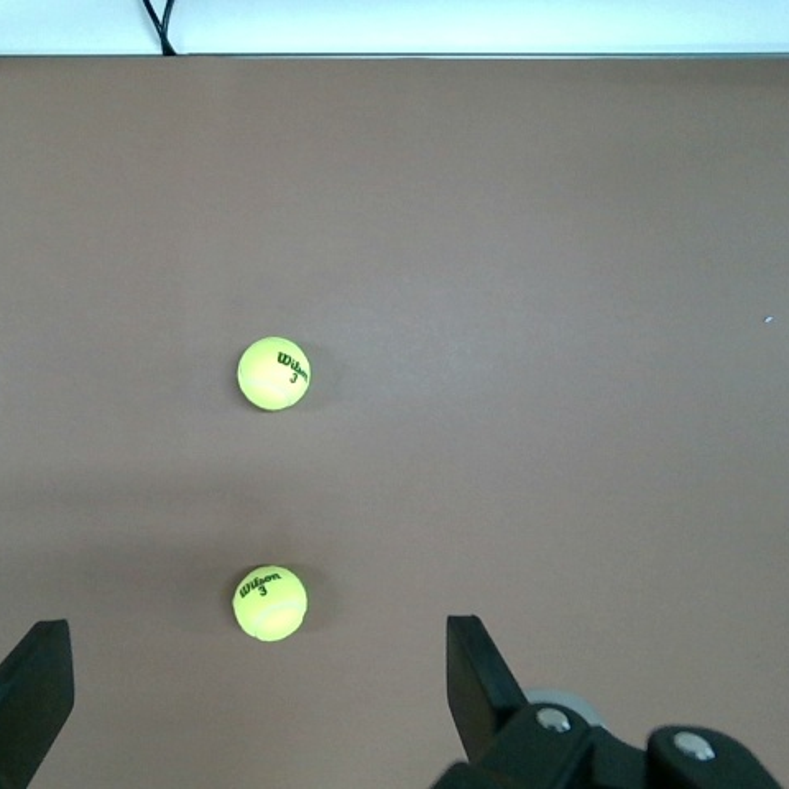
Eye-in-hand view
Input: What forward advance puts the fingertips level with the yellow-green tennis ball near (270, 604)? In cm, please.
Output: About 39.1 cm
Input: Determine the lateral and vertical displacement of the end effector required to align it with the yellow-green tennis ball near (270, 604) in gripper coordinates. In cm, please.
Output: Left: 1.3 cm, down: 17.3 cm
